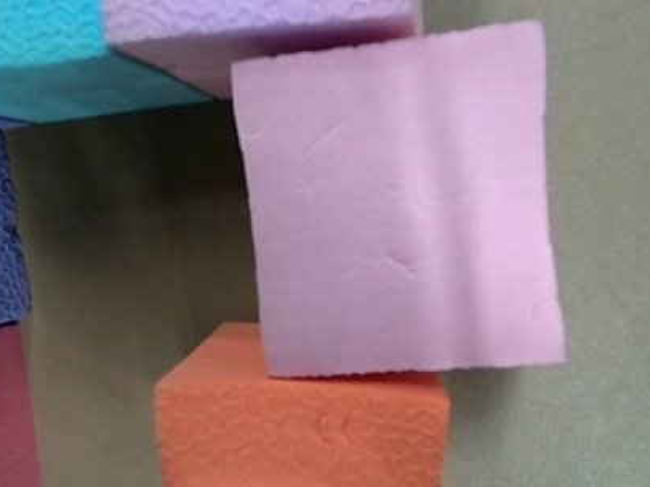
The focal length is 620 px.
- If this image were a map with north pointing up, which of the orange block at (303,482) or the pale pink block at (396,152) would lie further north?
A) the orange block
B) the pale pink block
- B
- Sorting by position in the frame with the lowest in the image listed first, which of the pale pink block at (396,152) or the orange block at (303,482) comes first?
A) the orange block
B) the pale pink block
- A
